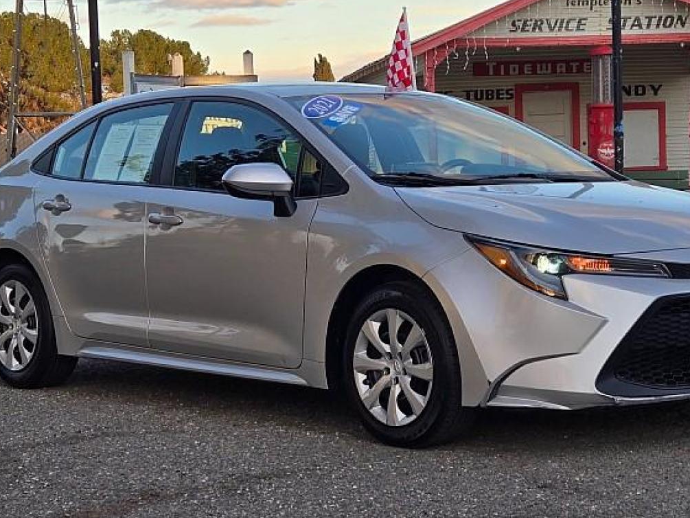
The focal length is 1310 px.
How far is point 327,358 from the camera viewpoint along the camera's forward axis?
580cm

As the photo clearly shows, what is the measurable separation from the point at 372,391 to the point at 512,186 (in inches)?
44.0

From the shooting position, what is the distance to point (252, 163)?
6.06 m

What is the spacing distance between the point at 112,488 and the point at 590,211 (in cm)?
221

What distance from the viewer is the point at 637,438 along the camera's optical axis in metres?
5.57

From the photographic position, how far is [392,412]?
548 cm

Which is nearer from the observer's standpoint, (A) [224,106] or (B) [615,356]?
(B) [615,356]

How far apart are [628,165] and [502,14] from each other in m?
6.92

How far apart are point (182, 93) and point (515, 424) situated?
97.4 inches

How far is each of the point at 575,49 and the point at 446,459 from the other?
75.6 feet

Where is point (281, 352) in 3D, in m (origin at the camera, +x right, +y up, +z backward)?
(-0.29, -0.43, -5.99)

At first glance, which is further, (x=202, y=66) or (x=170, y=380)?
(x=202, y=66)

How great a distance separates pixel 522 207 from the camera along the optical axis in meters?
5.41

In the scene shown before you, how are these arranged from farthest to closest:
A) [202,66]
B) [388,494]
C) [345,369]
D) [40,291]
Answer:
[202,66]
[40,291]
[345,369]
[388,494]

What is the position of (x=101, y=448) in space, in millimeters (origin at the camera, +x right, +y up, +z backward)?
(-1055, -825, -5745)

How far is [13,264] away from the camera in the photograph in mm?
7505

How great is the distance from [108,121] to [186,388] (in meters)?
1.53

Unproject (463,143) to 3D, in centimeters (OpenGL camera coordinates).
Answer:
(58, 56, -639)

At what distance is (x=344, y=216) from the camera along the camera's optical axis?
5.78m

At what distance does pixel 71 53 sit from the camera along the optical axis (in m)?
58.0

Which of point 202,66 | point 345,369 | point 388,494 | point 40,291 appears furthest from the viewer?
point 202,66

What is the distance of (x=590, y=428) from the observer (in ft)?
19.0

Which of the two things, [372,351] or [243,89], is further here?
[243,89]
